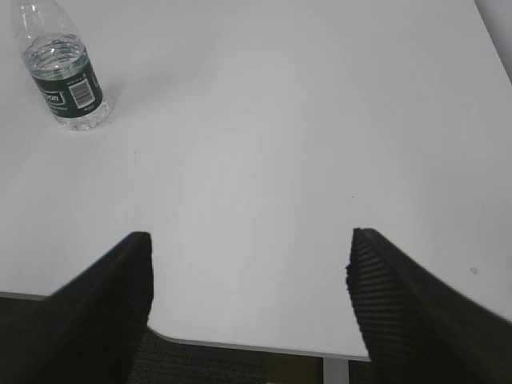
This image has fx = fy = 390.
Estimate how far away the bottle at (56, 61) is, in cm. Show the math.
Physical span: about 5.6 cm
Endpoints: (29, 73), (86, 50)
Apparent span = sqrt((86 - 29)^2 + (73 - 50)^2) = 61 px
Depth = focal length * physical span / apparent span = 390 * 5.6 / 61 = 35.8 cm
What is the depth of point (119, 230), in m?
0.374
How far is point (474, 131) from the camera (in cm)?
47.0
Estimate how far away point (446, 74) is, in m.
0.526
